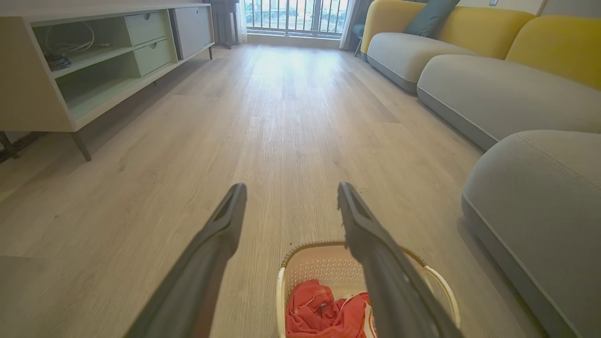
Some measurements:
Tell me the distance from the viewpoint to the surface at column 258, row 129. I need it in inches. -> 49.4 in from the camera.
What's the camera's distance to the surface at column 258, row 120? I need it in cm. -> Its depth is about 134.5 cm.
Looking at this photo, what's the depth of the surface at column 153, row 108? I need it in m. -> Approximately 1.403 m.
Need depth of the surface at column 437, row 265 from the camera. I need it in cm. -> It's roughly 63.1 cm from the lens.
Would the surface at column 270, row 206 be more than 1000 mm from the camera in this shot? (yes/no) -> No
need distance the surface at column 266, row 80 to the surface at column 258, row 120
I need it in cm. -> 82.7 cm or so.
